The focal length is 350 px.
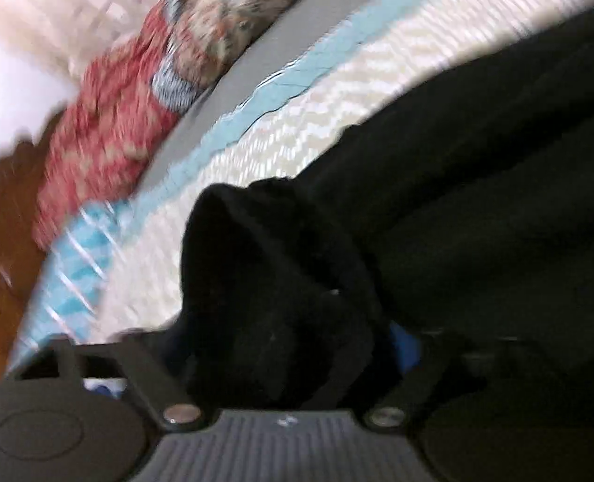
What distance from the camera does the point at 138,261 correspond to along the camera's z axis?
537 mm

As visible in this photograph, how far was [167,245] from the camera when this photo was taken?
1.473 feet

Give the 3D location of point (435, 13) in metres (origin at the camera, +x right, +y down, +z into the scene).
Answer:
(0.110, -0.178, 0.216)

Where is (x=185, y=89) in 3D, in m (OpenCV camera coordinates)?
(-0.212, -0.289, 0.599)

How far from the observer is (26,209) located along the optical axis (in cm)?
90.9

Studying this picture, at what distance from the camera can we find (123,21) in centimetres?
101.4

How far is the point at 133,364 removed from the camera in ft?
0.234

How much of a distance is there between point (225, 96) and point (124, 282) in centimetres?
36.9

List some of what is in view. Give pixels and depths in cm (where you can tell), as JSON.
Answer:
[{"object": "pants", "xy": [503, 193]}, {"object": "bedspread", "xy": [293, 132], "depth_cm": 31.2}, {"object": "rolled red floral quilt", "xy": [106, 109], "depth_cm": 87.2}]

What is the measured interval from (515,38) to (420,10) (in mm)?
114

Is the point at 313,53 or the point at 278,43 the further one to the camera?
the point at 278,43

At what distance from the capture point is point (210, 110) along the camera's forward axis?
578mm

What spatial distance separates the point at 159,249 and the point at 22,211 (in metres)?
0.837

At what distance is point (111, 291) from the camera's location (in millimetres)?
626

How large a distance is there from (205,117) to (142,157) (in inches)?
8.75

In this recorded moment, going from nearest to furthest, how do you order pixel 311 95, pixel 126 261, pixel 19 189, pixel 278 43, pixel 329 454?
1. pixel 329 454
2. pixel 311 95
3. pixel 278 43
4. pixel 126 261
5. pixel 19 189

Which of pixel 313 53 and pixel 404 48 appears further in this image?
pixel 313 53

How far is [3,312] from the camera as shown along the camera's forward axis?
2.418ft
